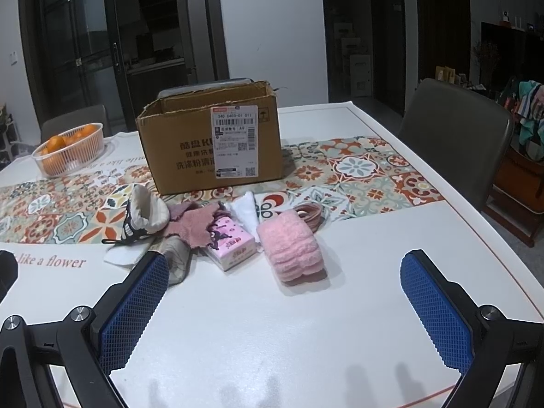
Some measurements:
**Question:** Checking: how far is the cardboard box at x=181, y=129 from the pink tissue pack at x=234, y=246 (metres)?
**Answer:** distance from the cardboard box at x=181, y=129 to the pink tissue pack at x=234, y=246 is roughly 0.214 m

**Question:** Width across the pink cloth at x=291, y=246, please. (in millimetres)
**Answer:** Measured across, the pink cloth at x=291, y=246 comes to 51 mm.

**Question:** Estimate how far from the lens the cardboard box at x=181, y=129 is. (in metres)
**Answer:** In camera coordinates, the cardboard box at x=181, y=129 has a depth of 0.427 m.

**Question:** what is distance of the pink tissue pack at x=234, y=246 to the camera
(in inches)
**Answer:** Looking through the camera, the pink tissue pack at x=234, y=246 is about 12.6 in away.

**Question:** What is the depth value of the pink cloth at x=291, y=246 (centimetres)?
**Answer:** Seen from the camera, the pink cloth at x=291, y=246 lies at a depth of 28.2 cm.

